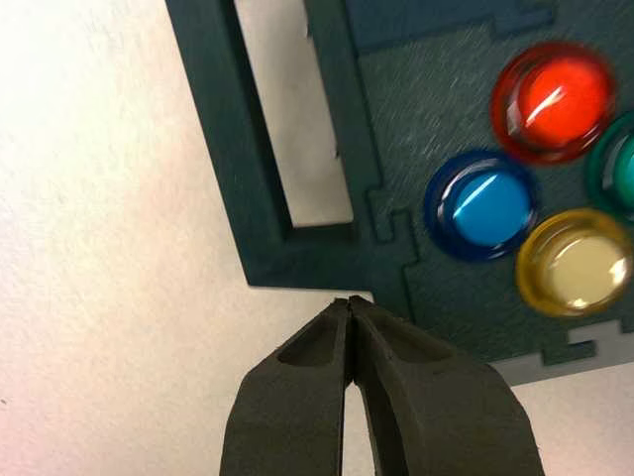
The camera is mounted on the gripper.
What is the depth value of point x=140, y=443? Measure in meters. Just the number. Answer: 0.241
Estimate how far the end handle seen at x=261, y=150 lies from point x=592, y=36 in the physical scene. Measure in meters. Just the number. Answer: 0.088
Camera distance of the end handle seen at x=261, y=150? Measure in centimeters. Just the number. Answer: 12.1
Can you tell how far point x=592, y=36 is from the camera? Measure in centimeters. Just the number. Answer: 10.2
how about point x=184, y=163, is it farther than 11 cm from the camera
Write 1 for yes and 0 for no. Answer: 1
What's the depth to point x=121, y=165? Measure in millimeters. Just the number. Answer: 207
